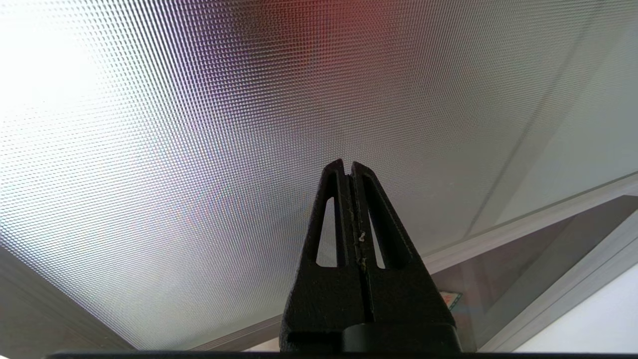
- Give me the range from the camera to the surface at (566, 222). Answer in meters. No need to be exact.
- 0.44 meters
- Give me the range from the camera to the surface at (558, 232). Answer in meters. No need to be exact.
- 0.46 meters
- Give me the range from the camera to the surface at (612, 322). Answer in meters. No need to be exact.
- 0.52 meters
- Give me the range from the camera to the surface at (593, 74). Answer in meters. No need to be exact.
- 0.28 meters
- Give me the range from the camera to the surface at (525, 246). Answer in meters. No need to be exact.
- 0.49 meters
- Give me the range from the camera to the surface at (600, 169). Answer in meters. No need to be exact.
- 0.37 meters
